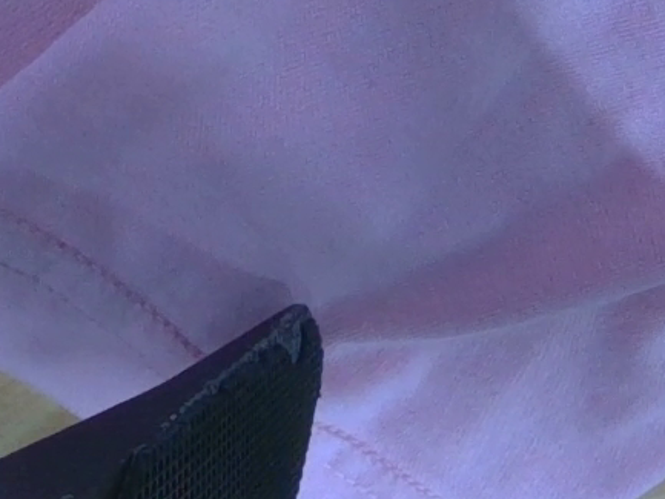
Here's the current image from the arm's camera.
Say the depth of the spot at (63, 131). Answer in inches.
Around 5.1 inches.
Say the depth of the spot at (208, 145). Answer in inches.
Around 5.2 inches.
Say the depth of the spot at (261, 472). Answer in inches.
Around 5.0 inches.
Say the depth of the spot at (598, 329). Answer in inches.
Around 6.1 inches.
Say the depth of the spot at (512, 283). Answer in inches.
Around 5.7 inches.
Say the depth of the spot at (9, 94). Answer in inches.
Around 5.0 inches.
